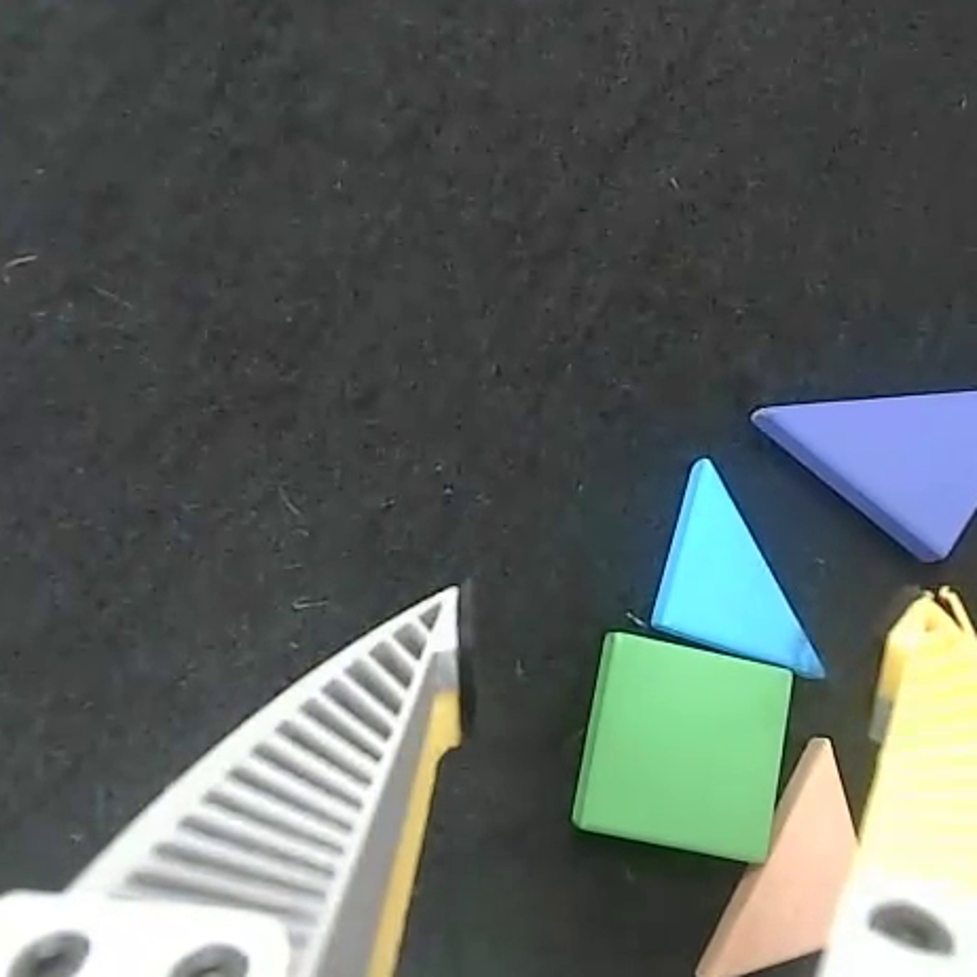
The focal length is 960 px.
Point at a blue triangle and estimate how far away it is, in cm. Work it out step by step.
Position in the image: (726, 578)
Opposite edges: (650, 627), (769, 563)
Size in pixels = sqrt((769 - 650)**2 + (627 - 563)**2) = 135 px
True size ~ 2.6 cm
Depth = focal length * true size / size in pixels = 960 * 2.6 / 135 = 18.5 cm
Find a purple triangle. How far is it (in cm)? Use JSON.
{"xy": [910, 457], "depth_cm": 19.5}
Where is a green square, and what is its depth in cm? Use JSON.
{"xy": [684, 743], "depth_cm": 17.3}
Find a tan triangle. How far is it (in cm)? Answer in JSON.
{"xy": [783, 874], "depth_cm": 17.3}
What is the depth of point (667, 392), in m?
0.196
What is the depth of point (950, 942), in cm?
6.8
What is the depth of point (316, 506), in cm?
17.9
